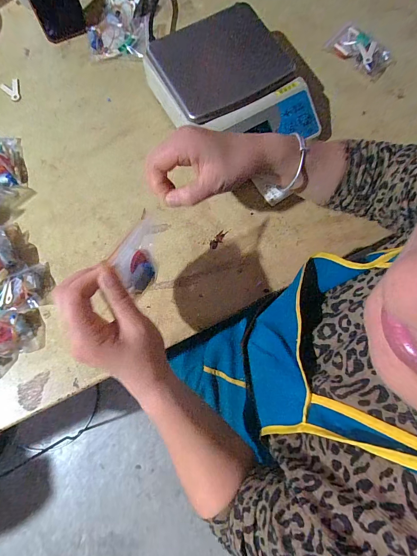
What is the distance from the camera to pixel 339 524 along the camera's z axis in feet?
0.618

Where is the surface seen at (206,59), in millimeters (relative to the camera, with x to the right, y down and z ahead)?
(-3, -373, 511)

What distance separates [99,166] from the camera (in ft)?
1.569

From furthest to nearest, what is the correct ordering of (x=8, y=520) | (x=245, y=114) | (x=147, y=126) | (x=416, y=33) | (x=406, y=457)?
(x=8, y=520) > (x=416, y=33) > (x=147, y=126) > (x=245, y=114) > (x=406, y=457)

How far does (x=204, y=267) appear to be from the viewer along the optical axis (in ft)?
1.434

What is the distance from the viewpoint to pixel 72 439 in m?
1.005

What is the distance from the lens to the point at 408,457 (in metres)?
0.171

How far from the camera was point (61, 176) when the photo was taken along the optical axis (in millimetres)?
467

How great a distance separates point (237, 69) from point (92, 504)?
126.5 centimetres

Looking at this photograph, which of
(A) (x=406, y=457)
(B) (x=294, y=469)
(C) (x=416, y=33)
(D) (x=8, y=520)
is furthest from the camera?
(D) (x=8, y=520)

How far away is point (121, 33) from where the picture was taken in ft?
1.725

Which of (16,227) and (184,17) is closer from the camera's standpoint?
(16,227)

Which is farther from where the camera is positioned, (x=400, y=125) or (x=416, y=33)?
(x=416, y=33)

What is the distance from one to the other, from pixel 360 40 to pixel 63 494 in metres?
1.418

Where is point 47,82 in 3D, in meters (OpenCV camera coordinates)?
(-0.279, -0.339, 0.512)

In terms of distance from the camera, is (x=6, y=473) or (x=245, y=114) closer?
(x=245, y=114)

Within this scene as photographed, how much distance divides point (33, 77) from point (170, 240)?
1.269 feet

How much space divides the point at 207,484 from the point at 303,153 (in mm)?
379

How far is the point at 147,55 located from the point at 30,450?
1.190m

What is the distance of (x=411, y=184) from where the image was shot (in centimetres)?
33.4

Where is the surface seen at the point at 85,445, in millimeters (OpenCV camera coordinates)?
(-429, 581, 1008)

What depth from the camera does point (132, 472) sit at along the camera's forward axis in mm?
993

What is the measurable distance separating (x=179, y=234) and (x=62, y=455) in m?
0.978
